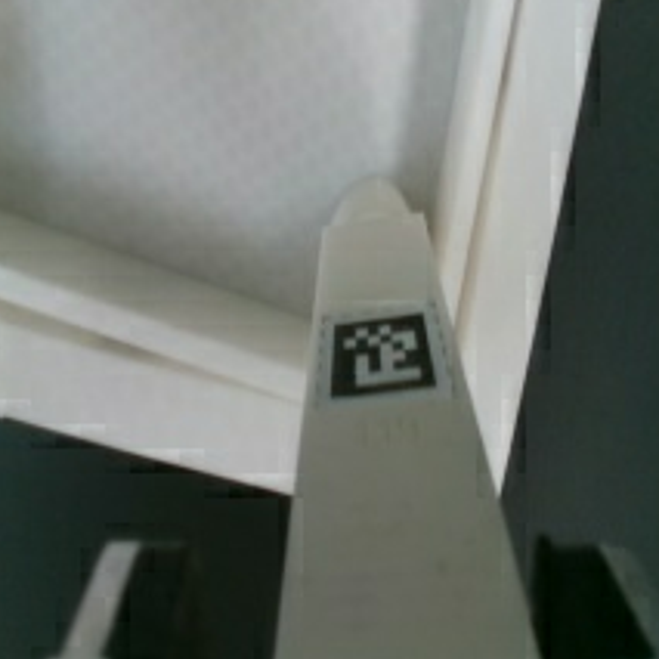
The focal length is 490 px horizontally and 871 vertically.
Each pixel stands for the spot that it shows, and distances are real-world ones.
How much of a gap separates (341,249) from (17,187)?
12.8 centimetres

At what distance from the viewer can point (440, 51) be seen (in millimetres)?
166

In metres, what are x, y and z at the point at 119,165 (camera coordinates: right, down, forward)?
(-0.077, -0.034, 0.179)

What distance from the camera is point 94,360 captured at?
169 millimetres

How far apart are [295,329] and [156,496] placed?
0.078m

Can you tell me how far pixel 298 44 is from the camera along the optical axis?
168mm

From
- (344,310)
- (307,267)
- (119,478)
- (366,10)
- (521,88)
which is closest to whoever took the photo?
(344,310)

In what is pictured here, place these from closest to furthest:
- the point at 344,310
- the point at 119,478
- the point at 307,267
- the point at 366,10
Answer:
the point at 344,310 < the point at 366,10 < the point at 307,267 < the point at 119,478

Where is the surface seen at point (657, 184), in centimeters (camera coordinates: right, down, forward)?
(11.7, -2.9, 17.4)

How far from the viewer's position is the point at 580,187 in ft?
0.576

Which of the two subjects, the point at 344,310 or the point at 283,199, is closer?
the point at 344,310

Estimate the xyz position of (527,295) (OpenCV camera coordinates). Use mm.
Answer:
(63, -6, 155)

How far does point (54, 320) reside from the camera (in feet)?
0.549

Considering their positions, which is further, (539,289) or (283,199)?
(283,199)

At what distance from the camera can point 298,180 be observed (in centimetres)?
17.8

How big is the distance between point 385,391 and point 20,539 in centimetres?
19.8

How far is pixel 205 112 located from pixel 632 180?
0.153m

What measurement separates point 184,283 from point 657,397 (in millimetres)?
186

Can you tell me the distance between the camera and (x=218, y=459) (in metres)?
0.174

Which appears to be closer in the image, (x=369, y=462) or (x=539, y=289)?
(x=369, y=462)

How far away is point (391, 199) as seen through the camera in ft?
0.557

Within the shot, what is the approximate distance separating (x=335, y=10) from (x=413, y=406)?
0.102 m

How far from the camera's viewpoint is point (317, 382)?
0.327ft
